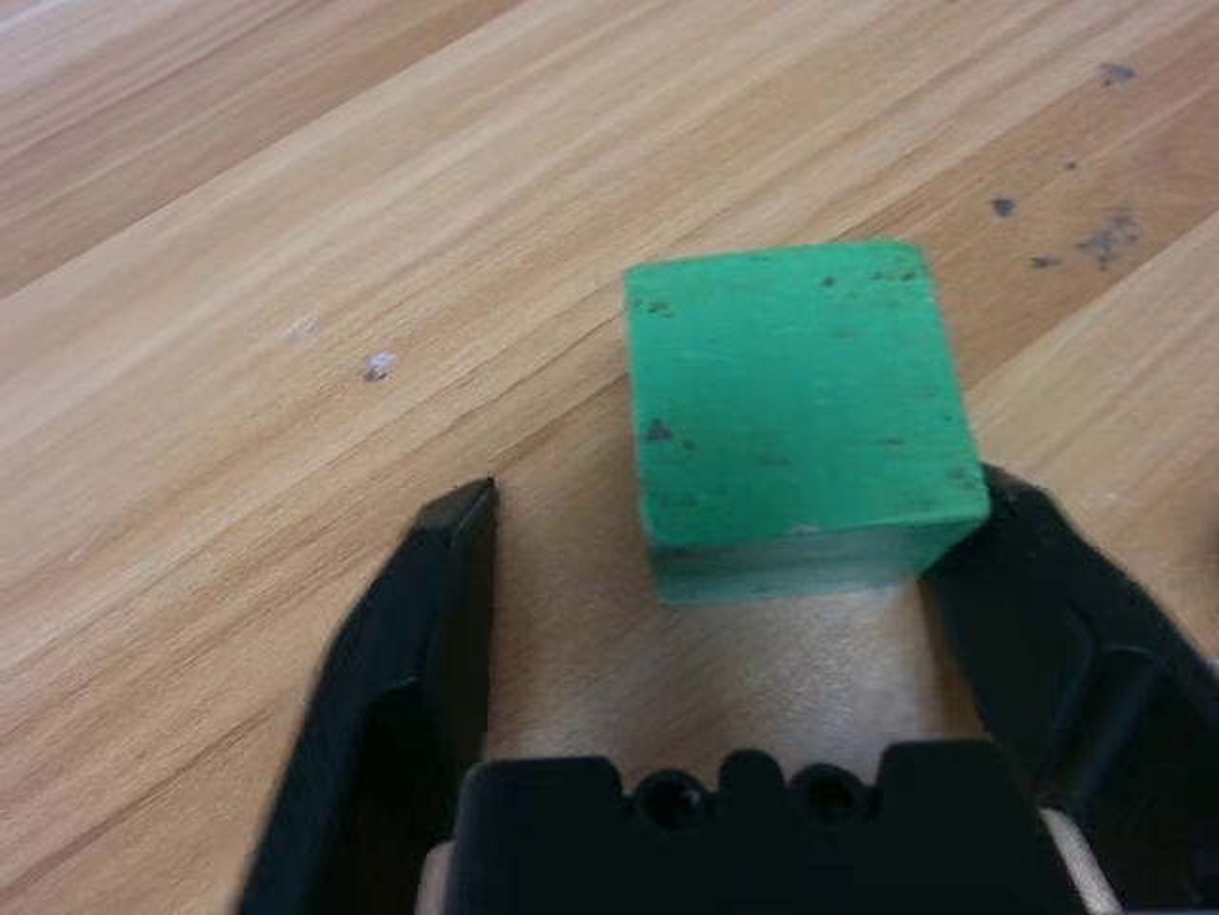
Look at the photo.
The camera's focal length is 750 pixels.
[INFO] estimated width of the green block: 38mm
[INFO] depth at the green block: 87mm
